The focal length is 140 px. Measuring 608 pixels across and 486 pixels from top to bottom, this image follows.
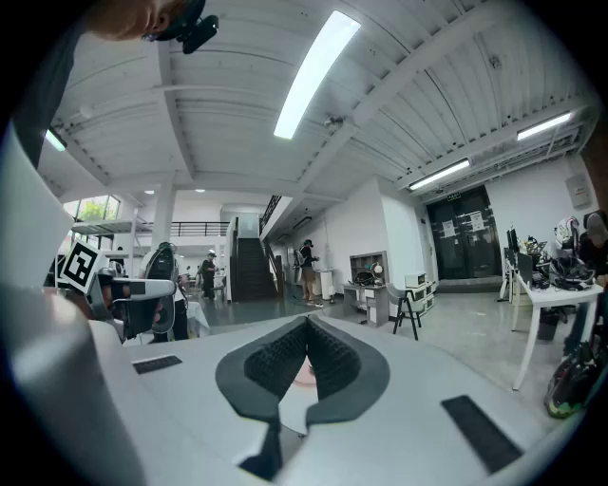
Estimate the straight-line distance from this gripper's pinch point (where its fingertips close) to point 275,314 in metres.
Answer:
3.054

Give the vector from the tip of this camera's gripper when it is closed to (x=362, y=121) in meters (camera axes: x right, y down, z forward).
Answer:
(0.688, -1.592, 1.275)

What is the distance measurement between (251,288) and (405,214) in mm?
5314

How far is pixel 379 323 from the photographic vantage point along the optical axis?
7.508ft

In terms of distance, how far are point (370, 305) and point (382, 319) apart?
0.366 m

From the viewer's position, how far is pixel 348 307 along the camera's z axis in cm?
312.0

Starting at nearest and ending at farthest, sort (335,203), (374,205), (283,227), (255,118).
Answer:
1. (255,118)
2. (374,205)
3. (335,203)
4. (283,227)

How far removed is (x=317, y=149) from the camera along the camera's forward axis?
6.944 feet

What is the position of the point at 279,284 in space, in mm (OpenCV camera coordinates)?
(-900, 1249, 4574)

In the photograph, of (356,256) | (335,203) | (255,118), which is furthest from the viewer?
(335,203)

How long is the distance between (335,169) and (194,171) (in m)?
2.763

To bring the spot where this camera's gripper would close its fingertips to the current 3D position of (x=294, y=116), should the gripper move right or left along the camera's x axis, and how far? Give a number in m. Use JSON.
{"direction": "left", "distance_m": 0.119}

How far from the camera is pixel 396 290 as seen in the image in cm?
209.5

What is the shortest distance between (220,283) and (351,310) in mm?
3938

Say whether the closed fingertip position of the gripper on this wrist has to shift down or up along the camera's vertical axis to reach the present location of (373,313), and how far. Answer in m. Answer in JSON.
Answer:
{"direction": "down", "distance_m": 1.184}

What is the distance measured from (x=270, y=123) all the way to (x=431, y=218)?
5.348m

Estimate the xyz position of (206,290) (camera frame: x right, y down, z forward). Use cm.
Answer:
(-330.4, 146.9, 404.8)

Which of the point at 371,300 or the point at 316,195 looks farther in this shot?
the point at 316,195

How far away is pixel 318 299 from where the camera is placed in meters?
3.838

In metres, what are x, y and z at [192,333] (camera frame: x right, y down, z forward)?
(-1.807, 1.377, 1.691)

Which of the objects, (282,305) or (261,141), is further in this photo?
(282,305)

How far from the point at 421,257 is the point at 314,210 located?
3.483 metres

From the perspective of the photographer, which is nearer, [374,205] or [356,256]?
[374,205]

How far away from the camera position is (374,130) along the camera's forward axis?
1698 millimetres

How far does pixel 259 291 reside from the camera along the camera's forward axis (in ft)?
16.242

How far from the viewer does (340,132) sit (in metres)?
1.674

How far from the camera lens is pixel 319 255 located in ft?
15.975
